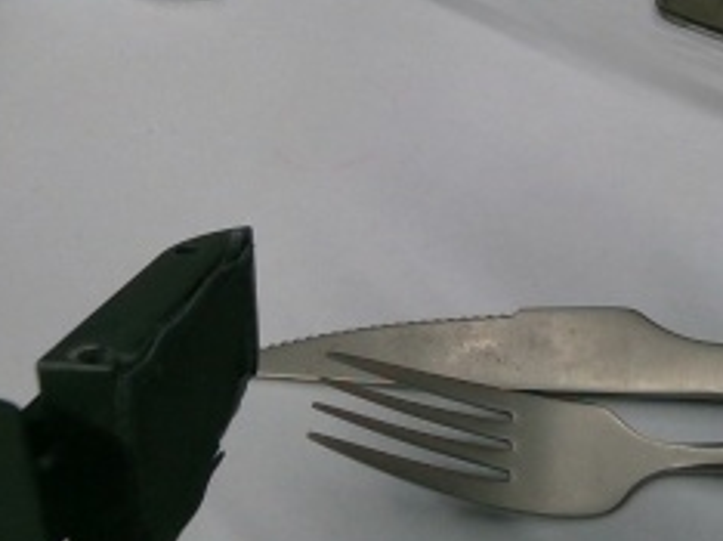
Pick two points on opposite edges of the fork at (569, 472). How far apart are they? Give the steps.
Real size ≈ 2.2 cm
Edge pixels: (561, 514), (583, 402)
Size in pixels = √((583 − 561)² + (514 − 402)²) = 114 px
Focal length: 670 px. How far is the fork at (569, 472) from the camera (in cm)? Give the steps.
Distance from the camera = focal length × real size / size in pixels = 670 × 2.2 / 114 = 12.9 cm
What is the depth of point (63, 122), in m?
0.22
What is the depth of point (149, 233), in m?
0.18
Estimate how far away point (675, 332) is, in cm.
14.4
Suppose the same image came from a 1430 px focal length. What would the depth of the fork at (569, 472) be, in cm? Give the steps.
Distance from the camera = focal length × real size / size in pixels = 1430 × 2.2 / 114 = 27.6 cm
